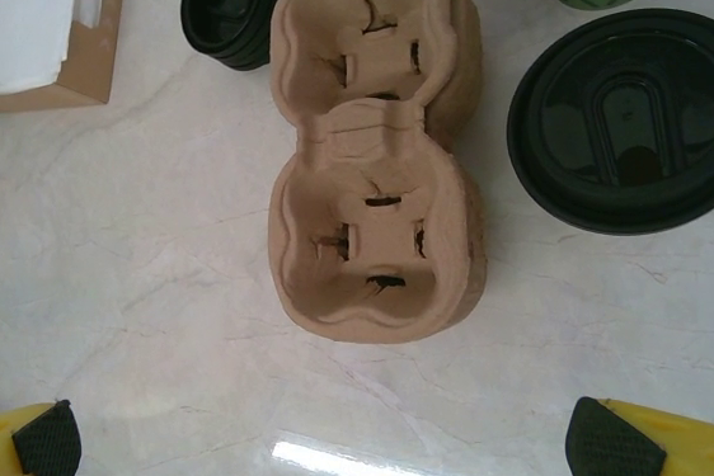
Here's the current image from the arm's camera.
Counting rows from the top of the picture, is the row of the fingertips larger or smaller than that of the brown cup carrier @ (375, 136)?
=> larger
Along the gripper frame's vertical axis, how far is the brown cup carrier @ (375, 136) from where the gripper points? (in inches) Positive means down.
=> -0.3
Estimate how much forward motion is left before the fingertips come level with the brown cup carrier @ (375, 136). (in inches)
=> 7.1
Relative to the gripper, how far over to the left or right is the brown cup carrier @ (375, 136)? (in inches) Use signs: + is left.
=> -1.1
